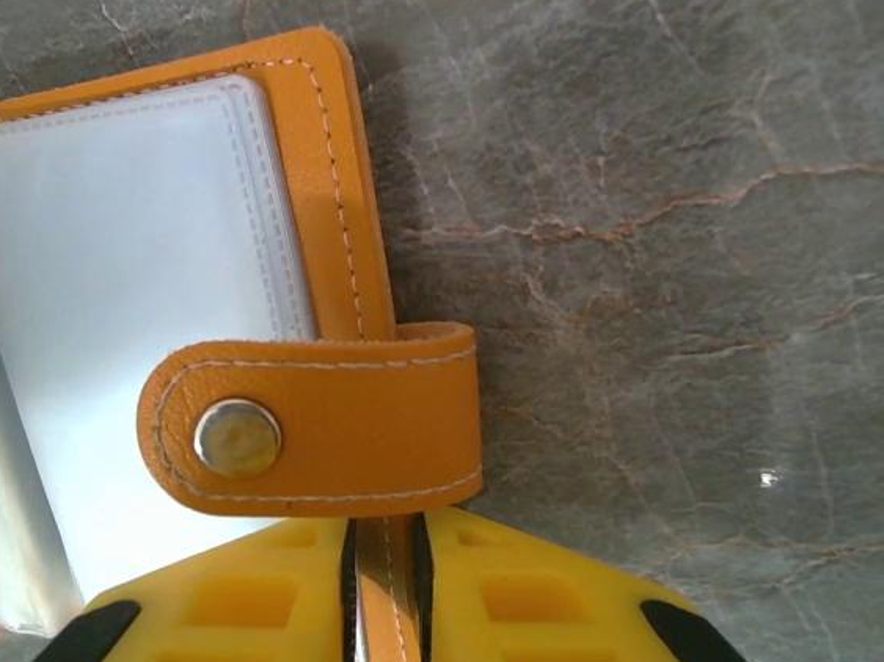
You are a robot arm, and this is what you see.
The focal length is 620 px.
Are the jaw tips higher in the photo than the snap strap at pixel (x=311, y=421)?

no

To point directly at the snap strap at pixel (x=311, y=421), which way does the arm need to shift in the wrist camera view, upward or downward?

up

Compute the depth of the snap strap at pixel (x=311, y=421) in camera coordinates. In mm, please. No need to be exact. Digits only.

67

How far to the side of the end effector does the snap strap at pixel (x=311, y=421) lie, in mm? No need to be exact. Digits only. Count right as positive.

-9

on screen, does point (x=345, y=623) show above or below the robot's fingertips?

below

